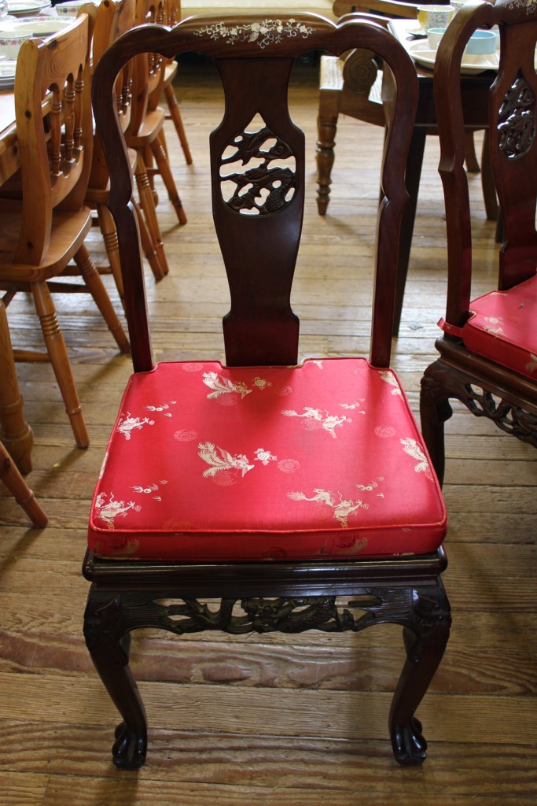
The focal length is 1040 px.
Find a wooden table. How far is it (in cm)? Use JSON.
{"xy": [417, 142], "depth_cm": 234.4}
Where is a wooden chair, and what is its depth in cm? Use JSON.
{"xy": [264, 415], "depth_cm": 161.8}
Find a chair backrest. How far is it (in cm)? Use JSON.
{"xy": [260, 174], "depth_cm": 164.0}
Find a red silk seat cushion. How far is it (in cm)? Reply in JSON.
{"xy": [265, 467], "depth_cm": 152.1}
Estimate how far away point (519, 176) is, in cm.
182.4
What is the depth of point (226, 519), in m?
1.45
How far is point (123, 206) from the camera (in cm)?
162.1
